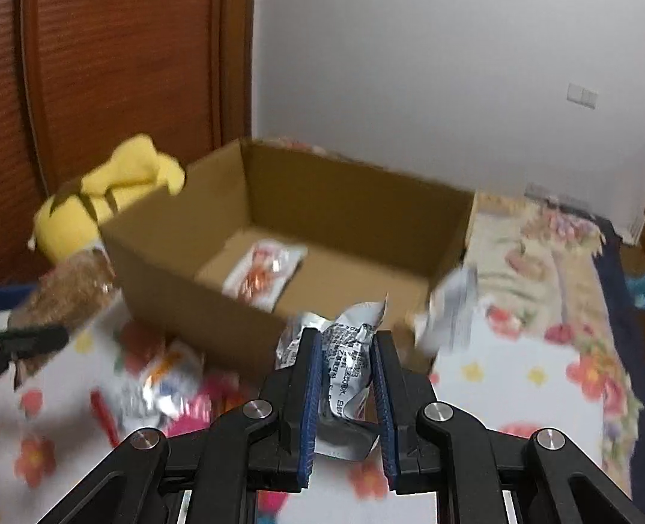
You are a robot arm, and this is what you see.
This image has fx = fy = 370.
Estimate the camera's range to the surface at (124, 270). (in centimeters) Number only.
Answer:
31.2
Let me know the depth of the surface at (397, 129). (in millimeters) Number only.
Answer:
1999
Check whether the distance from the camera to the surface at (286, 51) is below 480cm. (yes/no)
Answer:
yes
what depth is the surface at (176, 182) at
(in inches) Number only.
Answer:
15.0
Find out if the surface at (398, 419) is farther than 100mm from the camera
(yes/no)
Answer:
no
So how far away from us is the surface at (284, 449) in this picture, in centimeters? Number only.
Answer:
7.0
